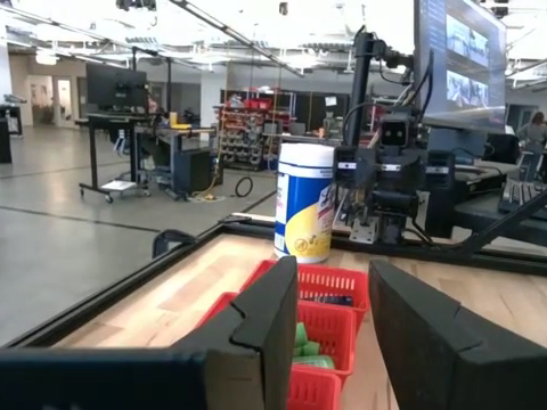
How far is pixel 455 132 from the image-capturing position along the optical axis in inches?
35.25

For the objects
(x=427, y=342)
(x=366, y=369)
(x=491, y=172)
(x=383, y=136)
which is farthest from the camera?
(x=491, y=172)

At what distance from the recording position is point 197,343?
0.201 ft

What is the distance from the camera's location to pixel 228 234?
73.2 centimetres

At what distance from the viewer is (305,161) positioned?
0.567 metres

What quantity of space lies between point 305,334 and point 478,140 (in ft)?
2.719

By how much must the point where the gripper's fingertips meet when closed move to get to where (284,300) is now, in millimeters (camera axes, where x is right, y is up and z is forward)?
(-16, 0, -31)

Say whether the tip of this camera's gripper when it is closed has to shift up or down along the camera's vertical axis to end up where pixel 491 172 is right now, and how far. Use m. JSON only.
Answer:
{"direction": "up", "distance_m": 0.103}

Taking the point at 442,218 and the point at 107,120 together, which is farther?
the point at 107,120

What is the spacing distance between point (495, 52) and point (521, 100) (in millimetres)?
2953

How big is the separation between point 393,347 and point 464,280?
0.556 metres

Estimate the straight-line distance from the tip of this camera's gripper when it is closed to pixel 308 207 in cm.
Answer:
47.3

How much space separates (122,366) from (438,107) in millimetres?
892

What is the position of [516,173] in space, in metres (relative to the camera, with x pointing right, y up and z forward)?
(0.684, 0.088, 0.983)

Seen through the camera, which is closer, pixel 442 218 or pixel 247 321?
pixel 247 321

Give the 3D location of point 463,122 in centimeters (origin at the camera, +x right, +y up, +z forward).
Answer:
(46.8, 20.4, 87.4)

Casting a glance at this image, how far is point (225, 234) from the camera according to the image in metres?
0.730

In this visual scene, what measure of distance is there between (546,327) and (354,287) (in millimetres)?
256

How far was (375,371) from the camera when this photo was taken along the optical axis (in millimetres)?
377

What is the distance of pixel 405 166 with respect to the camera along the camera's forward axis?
53.7cm

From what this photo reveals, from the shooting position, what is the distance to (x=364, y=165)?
561mm

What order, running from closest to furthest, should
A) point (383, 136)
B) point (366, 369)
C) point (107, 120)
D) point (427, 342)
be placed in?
point (427, 342) → point (366, 369) → point (383, 136) → point (107, 120)

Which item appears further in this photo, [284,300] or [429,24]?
[429,24]

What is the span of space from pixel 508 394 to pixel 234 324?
0.142ft

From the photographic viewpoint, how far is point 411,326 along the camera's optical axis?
0.073m

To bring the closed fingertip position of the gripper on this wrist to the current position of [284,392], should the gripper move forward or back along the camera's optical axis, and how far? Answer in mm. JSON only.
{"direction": "back", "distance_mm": 27}

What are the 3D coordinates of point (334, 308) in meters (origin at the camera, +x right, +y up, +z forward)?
(0.062, -0.104, 0.366)
